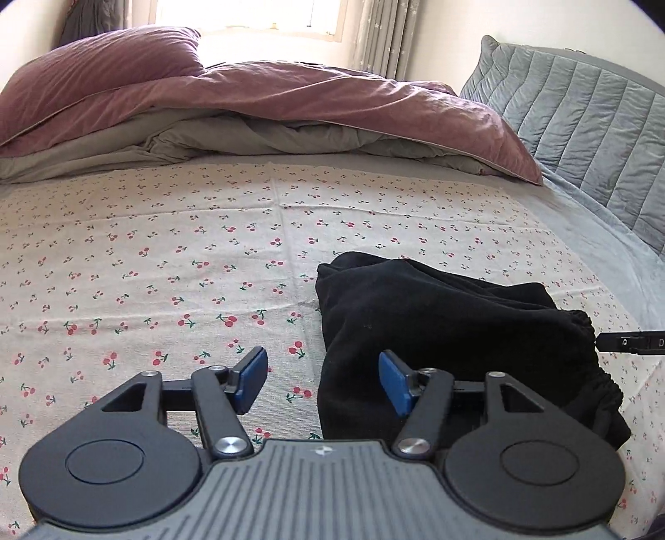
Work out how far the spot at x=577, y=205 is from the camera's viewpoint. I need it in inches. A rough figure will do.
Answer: Around 30 inches.
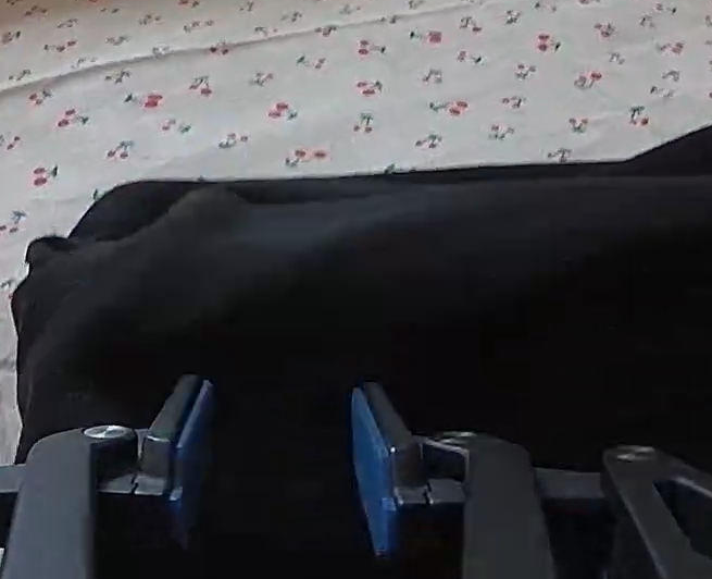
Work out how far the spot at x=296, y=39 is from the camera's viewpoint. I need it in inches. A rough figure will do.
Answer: Around 16 inches.
